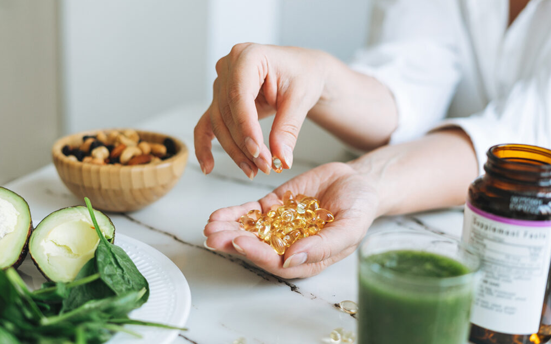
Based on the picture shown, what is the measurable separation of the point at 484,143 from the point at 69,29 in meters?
2.07

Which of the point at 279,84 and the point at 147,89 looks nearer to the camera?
the point at 279,84

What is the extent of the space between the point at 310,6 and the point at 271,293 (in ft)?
6.82

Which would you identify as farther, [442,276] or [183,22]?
[183,22]

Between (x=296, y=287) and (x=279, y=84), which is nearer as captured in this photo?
(x=296, y=287)

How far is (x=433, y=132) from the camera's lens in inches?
44.2

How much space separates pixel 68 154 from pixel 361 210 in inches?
21.1

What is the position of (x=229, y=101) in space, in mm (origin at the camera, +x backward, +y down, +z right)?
(-775, -106, -69)

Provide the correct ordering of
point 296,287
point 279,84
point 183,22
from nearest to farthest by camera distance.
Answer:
point 296,287 < point 279,84 < point 183,22

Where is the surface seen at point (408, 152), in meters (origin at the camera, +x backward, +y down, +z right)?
(-1.02, -0.04, 0.26)

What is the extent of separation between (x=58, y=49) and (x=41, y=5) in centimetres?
21

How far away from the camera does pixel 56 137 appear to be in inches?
106

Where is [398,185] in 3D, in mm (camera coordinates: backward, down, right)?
(-918, 25, 220)

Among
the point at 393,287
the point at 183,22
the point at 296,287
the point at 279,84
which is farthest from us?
the point at 183,22

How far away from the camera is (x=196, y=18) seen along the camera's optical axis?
2326 millimetres

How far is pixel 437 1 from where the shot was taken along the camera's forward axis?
1395 mm

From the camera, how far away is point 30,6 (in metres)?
2.44

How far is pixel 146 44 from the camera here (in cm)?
241

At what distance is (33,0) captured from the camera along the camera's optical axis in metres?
2.43

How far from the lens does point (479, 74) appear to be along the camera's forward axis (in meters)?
1.41

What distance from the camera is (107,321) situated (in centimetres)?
53

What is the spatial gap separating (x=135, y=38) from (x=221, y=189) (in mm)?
1582

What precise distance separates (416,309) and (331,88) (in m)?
0.61
